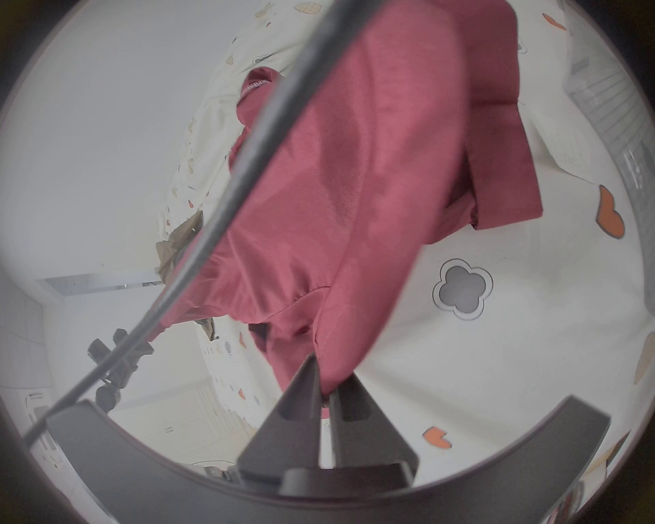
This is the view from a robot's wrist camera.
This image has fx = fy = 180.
- less depth (the point at (231, 334) vs the point at (435, 272)): point at (435, 272)
- the point at (457, 285) camera distance (centimetres): 11.7
- Distance (the point at (435, 272), the point at (425, 371)) (centimetres): 8.7
- camera range to the point at (425, 371) (centimetres): 12.8
- the point at (461, 341) observed depth (centimetres): 11.4
- estimated depth of the point at (167, 246) (centimetres): 50.3
- range to the point at (210, 404) (centimetres): 163.9
